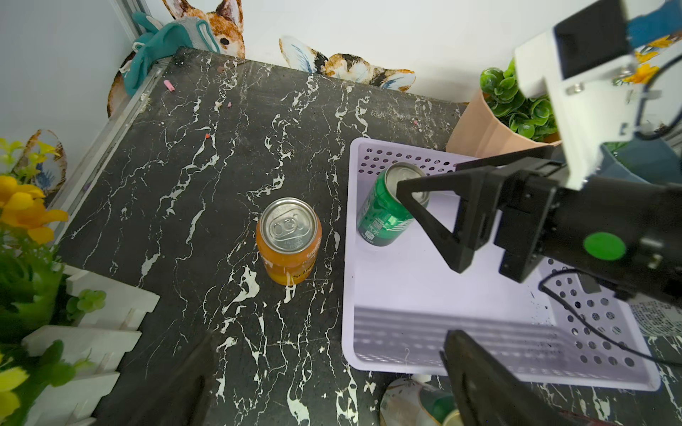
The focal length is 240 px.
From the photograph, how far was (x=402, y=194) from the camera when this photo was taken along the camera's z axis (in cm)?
20.8

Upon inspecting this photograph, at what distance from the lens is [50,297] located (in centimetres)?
16.4

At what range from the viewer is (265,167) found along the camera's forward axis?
14.97 inches

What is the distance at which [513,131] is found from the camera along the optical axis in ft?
1.095

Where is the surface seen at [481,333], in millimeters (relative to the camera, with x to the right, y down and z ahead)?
(198, 158, 319)

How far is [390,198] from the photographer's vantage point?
0.843 ft

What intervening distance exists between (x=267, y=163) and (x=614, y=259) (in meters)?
0.375

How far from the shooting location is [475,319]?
0.325 m

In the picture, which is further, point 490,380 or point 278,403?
point 278,403

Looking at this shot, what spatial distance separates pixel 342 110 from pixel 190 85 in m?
0.278

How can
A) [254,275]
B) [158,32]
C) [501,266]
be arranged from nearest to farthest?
[501,266] < [254,275] < [158,32]

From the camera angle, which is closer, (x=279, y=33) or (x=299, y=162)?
(x=299, y=162)

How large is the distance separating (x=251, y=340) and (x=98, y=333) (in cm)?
13.7

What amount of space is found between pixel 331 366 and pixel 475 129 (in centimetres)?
36.8

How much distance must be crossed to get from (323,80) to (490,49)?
329mm

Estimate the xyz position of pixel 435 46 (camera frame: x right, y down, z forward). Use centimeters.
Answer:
(19.9, -29.4, 46.5)

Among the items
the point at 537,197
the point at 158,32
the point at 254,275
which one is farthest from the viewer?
the point at 158,32

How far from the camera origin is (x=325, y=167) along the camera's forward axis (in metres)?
0.399

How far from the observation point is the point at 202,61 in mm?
463

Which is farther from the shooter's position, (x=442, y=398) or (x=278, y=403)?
(x=278, y=403)

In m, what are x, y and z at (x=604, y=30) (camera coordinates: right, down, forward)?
(0.136, -0.083, 0.119)

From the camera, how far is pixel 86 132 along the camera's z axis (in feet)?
1.281

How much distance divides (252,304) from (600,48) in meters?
0.346
